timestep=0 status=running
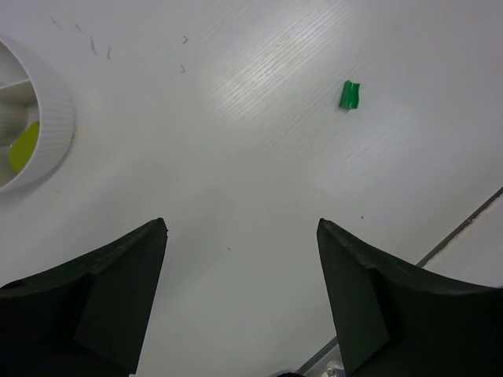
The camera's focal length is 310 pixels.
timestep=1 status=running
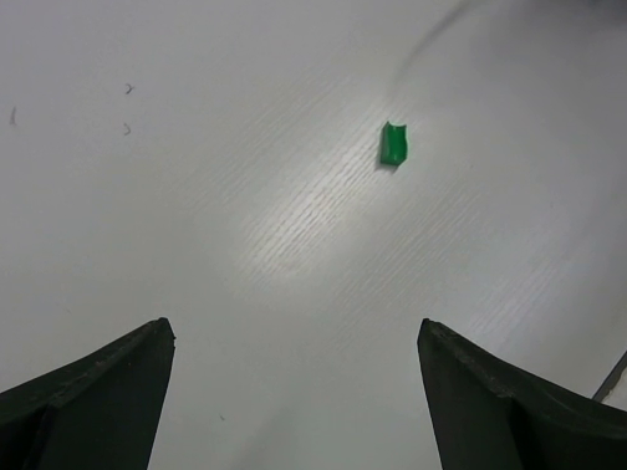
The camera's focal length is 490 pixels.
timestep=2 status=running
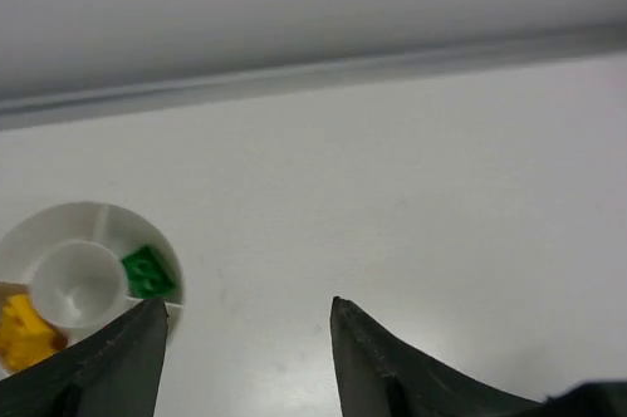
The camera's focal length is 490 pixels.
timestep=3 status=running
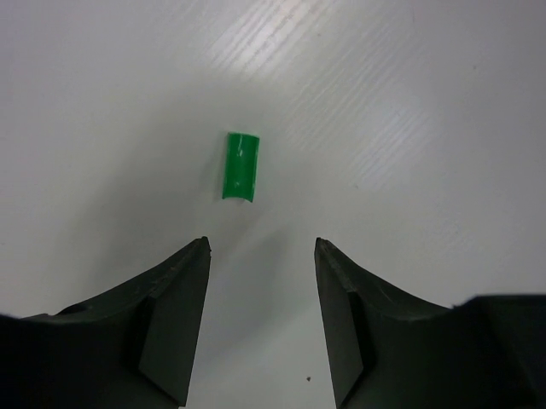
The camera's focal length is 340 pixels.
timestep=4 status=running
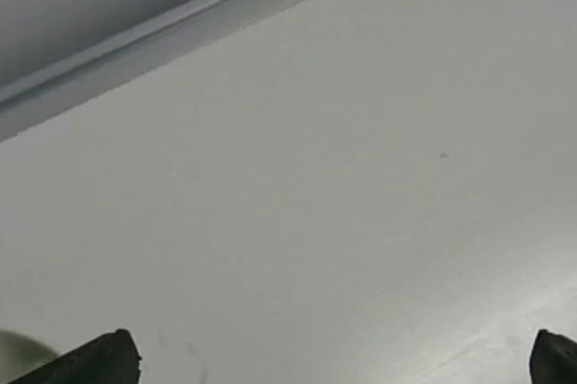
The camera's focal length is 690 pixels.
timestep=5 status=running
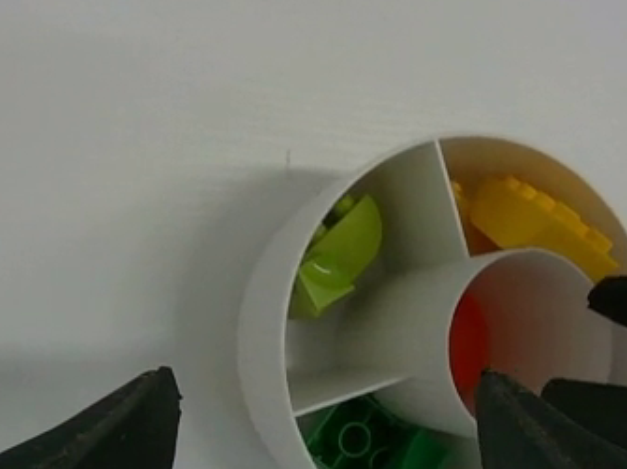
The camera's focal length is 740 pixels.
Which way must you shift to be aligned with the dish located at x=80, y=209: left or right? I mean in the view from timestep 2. I'd say left.
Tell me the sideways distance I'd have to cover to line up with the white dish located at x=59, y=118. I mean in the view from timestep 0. Looks like 17.0 centimeters to the left.
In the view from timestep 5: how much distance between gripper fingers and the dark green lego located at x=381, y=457 Something like 14.3 centimeters.
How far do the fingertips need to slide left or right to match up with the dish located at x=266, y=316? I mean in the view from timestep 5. Something like 2.2 centimeters to the left.
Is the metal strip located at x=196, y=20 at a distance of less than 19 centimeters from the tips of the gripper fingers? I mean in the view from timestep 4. No.
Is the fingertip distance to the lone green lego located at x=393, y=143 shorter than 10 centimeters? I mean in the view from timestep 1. No.
